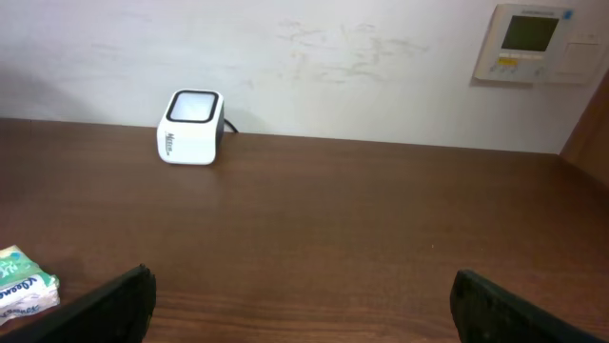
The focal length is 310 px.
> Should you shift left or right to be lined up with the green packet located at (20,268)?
Left
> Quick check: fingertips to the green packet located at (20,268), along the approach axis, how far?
12.6 cm
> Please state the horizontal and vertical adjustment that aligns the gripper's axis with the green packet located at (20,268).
23.7 cm to the left, 11.0 cm down
